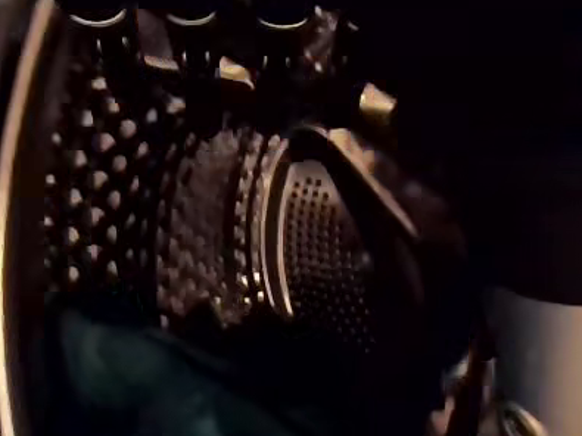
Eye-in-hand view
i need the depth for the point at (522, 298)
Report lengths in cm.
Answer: 7.4
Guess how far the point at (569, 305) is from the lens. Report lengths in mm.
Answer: 71
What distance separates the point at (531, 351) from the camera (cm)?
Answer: 7.9
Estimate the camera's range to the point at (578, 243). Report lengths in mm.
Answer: 63
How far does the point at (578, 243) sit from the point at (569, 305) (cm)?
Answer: 1.3
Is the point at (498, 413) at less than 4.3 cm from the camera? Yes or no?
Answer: No
